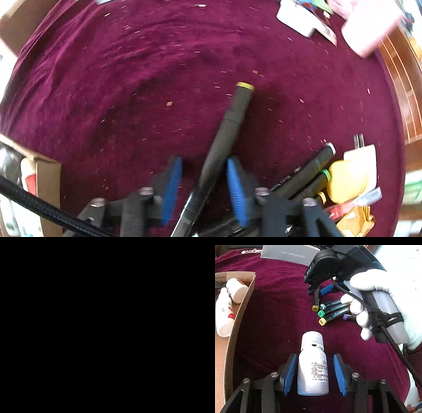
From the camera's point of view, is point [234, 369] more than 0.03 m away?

Yes.

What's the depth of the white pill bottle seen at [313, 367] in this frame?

0.090 m.

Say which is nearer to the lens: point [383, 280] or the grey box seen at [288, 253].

Point [383, 280].

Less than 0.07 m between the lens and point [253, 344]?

No.

